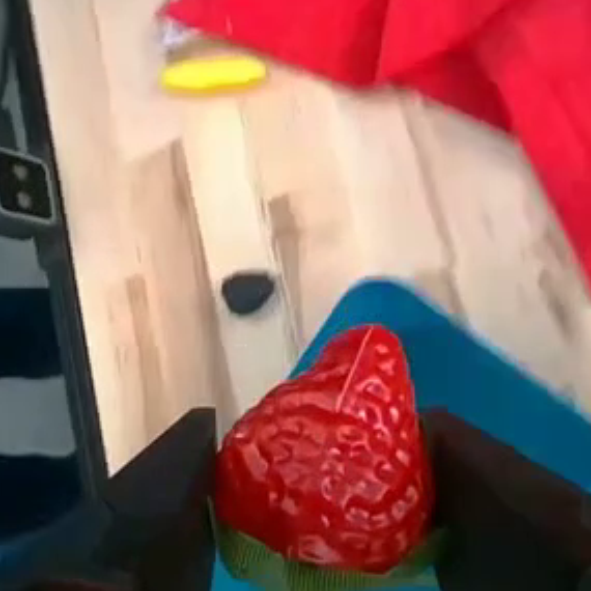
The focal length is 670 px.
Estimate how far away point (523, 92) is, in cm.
28.9
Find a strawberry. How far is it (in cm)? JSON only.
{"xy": [324, 477], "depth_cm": 8.5}
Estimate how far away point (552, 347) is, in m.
0.293
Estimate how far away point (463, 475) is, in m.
0.082
